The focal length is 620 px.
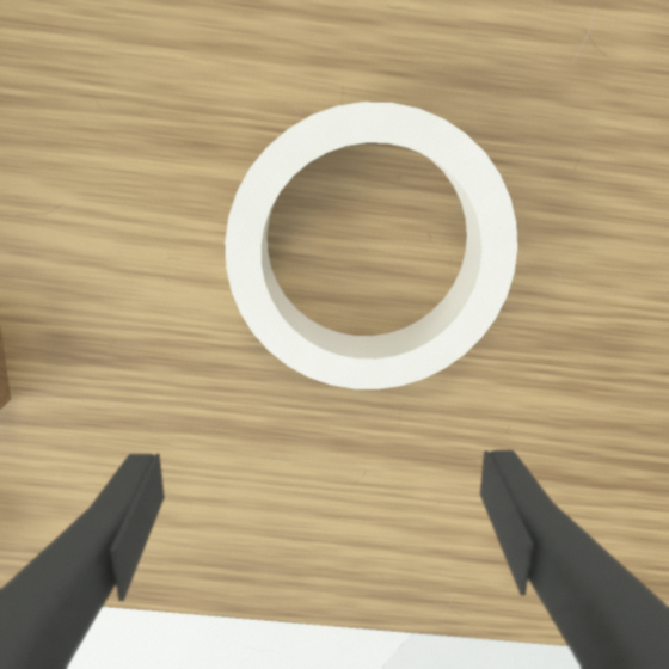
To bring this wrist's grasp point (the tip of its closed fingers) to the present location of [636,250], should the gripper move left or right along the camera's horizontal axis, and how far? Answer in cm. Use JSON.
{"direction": "right", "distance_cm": 11.8}

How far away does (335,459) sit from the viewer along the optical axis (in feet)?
0.88

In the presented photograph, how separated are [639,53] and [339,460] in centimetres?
19.1

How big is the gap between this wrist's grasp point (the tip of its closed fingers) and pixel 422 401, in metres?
0.14

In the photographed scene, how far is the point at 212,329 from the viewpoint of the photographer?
0.25 metres

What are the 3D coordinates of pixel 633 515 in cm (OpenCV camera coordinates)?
(13.6, 8.2, 28.0)

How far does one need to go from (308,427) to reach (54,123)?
15.1 centimetres

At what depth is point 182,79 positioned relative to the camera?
213 mm

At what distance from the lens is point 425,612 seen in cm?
29.9

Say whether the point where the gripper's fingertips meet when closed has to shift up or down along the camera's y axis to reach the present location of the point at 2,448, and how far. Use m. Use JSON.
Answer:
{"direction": "down", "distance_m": 0.021}

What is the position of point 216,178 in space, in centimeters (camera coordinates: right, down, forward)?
(-4.3, -5.7, 22.5)

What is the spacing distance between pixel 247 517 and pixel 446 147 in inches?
7.08

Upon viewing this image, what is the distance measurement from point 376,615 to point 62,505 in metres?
0.16

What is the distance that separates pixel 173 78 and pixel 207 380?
0.12 metres

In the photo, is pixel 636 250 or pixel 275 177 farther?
pixel 636 250

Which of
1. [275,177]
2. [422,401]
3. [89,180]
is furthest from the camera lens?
[422,401]

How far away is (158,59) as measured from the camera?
0.21 meters

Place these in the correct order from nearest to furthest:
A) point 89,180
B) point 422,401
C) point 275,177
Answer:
point 275,177 → point 89,180 → point 422,401

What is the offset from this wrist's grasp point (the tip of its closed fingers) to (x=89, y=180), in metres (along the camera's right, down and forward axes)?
(-0.087, -0.084, 0.103)

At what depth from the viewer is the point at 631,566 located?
29.0 centimetres

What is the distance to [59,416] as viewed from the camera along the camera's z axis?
10.18 inches

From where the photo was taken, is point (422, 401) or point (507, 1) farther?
point (422, 401)

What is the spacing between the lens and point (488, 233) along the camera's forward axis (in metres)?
0.21

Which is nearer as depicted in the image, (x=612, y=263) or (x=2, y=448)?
(x=612, y=263)

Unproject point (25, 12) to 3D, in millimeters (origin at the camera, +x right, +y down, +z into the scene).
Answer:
(-103, -107, 205)

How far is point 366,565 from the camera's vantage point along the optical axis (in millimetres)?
288

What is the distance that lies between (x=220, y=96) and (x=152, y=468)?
0.15 metres
